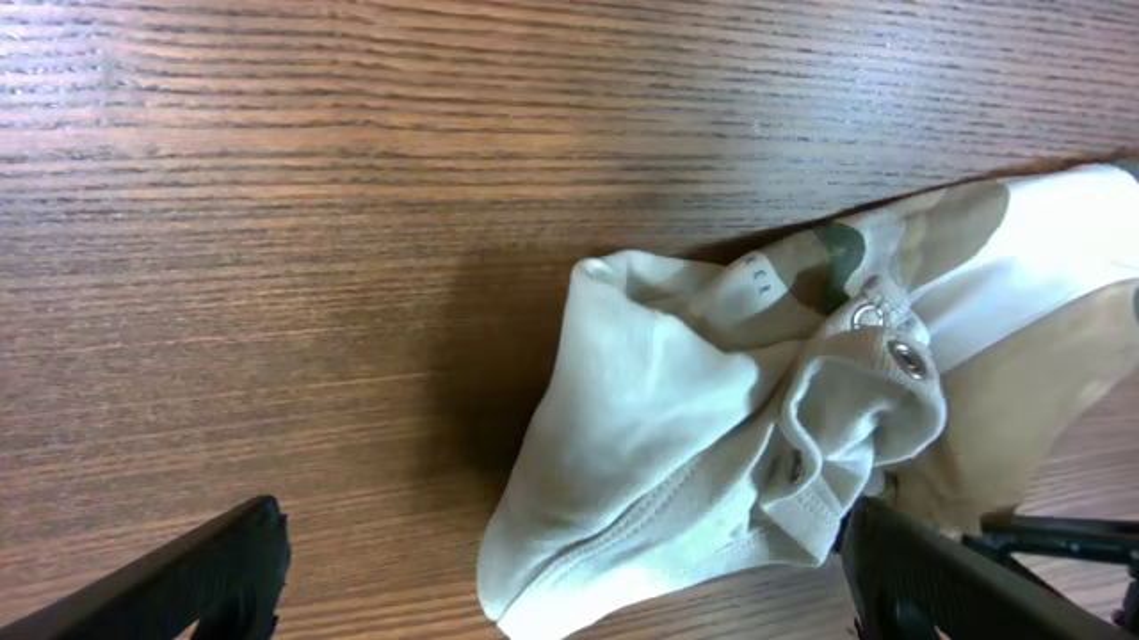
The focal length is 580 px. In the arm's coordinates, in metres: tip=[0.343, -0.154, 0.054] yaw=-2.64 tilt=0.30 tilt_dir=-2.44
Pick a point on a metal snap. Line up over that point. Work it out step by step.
Metal snap: pixel (903, 356)
Where the gripper would land: (495, 354)
Error right in the image ≈ 0.101 m
Error up in the image ≈ 0.003 m
Image right, in the arm's axes = (cos(yaw), sin(yaw)) = (cos(-2.64), sin(-2.64)) = (-0.877, -0.481)
Image up, in the arm's axes = (-sin(yaw), cos(yaw)) = (0.481, -0.877)
Move = error right × image right + error up × image up = 0.101 × (-0.877, -0.481) + 0.003 × (0.481, -0.877) = (-0.087, -0.051) m
New position = tip + move = (0.343, -0.154) + (-0.087, -0.051) = (0.256, -0.205) m
Length of the move = √((-0.087)² + (-0.051)²) = 0.101 m
Already lined up (within 0.02 m)? 0.101 ≥ 0.02, so no
